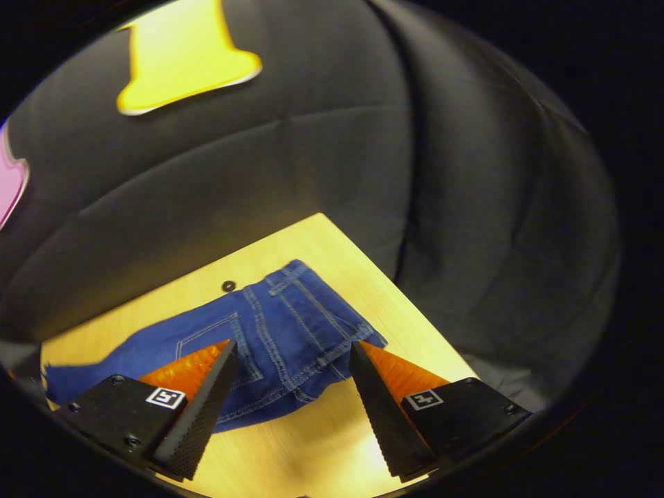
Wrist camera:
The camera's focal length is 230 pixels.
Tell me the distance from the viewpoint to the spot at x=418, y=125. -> Depth: 12.8 inches.
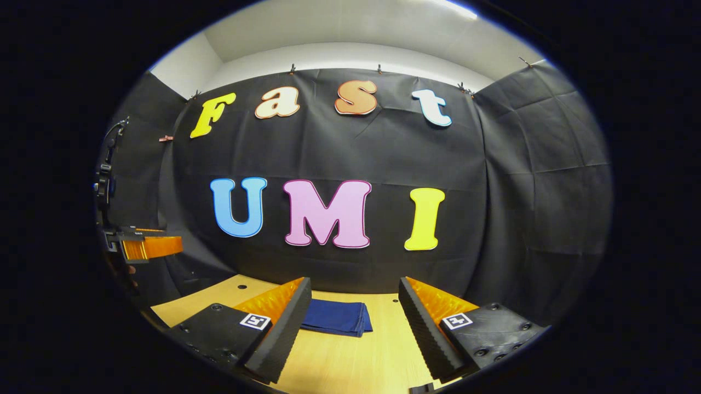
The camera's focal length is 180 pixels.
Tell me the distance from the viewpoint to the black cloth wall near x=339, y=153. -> Depth: 28.8 inches.
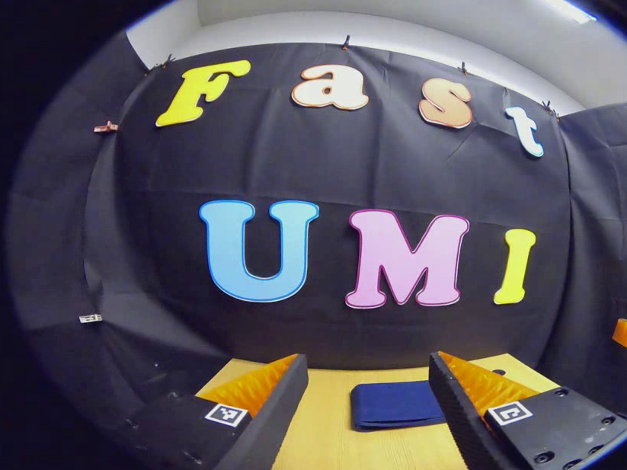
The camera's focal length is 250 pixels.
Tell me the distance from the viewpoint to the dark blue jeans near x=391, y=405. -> Depth: 18.4 inches.
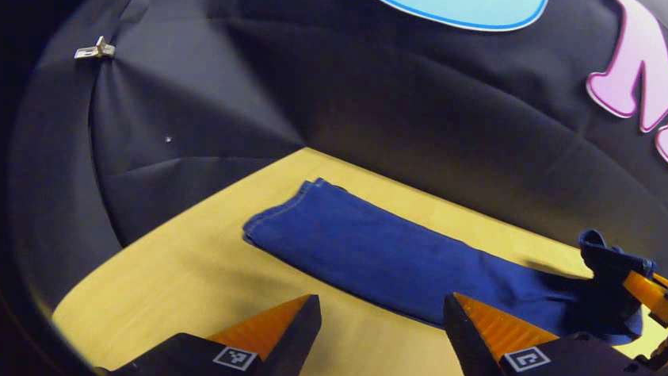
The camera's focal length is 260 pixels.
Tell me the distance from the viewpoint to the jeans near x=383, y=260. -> Depth: 12.4 inches.
